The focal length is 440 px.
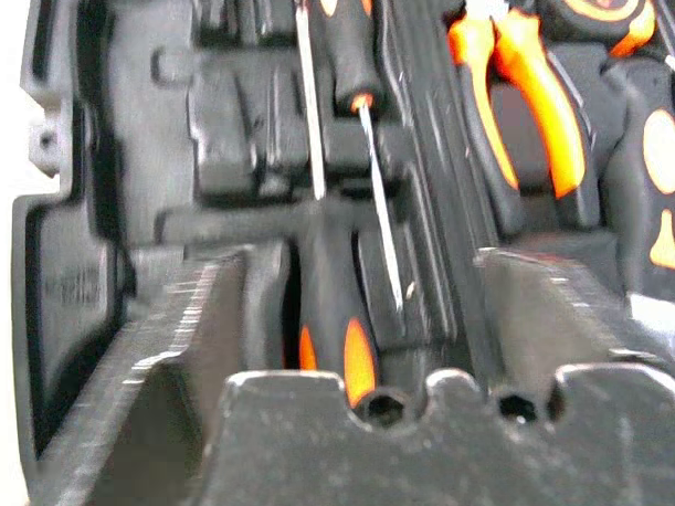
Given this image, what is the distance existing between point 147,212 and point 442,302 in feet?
0.335

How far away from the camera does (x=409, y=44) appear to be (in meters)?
0.167

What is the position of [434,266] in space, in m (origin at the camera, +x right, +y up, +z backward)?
(0.031, -0.004, -0.142)

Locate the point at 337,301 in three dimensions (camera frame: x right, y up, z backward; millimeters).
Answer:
(0, -14, -135)

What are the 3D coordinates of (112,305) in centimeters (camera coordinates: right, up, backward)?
(-6.6, -1.5, -12.9)

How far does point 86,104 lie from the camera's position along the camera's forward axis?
0.499 ft

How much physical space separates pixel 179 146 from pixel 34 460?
0.104m

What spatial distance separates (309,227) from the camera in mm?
144

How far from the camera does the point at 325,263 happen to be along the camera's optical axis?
0.139m

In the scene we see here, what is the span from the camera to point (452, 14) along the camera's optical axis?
0.583 feet

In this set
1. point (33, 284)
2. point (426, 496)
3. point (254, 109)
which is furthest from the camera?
point (254, 109)

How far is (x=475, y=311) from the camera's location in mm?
136

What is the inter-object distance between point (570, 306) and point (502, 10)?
6.36 inches

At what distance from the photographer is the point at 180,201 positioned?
0.496 ft

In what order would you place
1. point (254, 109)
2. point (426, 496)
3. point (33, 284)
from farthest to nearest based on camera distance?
point (254, 109) > point (33, 284) > point (426, 496)

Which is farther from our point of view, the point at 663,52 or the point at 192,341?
the point at 663,52

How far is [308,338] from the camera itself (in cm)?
13.3

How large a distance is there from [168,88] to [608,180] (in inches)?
6.65

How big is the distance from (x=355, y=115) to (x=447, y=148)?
3.6cm

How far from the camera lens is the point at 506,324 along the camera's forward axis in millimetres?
107

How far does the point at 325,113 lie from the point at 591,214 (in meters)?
0.103

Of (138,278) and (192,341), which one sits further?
(138,278)

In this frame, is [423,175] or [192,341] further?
[423,175]
